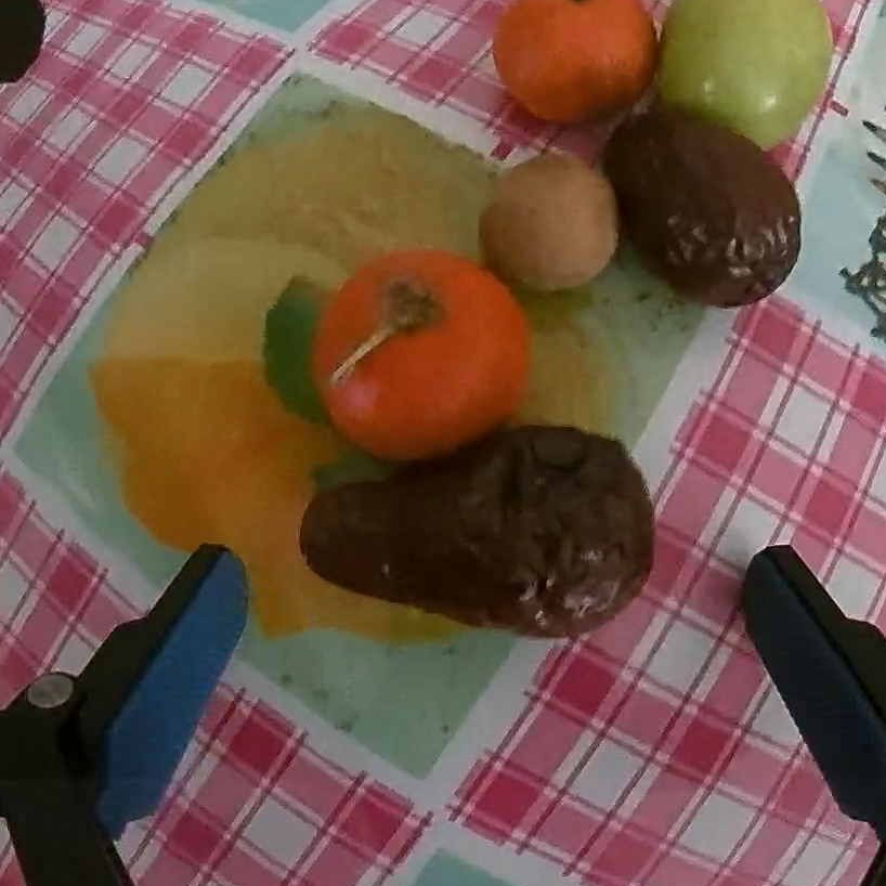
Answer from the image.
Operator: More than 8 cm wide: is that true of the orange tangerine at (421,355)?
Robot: no
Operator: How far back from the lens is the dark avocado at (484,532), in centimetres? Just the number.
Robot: 9.2
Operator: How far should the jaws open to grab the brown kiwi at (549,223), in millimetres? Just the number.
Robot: 25
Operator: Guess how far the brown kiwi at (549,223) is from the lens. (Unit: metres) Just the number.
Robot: 0.113
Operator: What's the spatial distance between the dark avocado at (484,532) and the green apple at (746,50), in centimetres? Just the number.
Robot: 10.2
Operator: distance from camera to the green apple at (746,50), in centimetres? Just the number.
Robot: 11.3
